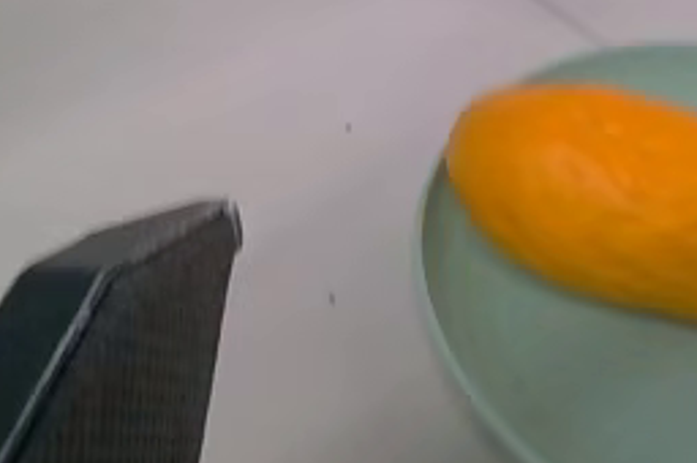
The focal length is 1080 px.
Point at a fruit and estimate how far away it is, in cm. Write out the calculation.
Pixel: (638, 202)
Endpoints: (621, 303), (680, 107)
Size in pixels = √((680 - 621)² + (303 - 107)²) = 205 px
Physical size ≈ 5.5 cm
Depth = focal length × physical size / size in pixels = 1080 × 5.5 / 205 = 29.0 cm
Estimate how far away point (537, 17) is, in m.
0.417
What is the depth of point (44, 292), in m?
0.073
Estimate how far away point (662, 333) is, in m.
0.290
